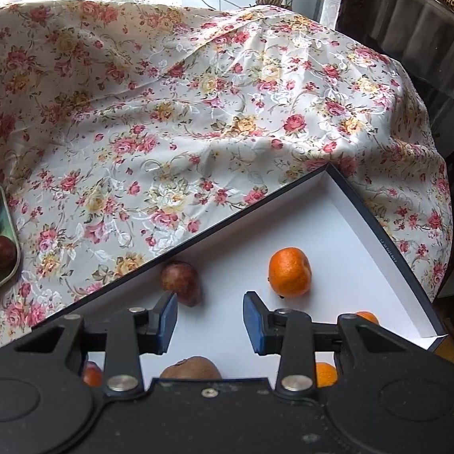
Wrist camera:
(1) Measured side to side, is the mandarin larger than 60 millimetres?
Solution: no
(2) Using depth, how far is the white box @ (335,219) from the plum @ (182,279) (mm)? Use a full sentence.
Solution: The segment joining the white box and the plum has a length of 168 millimetres.
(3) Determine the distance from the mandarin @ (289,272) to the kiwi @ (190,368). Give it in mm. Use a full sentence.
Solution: The mandarin and the kiwi sit about 110 millimetres from each other.
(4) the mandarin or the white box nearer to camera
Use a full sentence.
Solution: Comparing how far the mandarin and the white box are from the camera, the nearer is the mandarin.
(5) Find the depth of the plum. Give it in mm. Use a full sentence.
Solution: The depth of the plum is 240 millimetres.
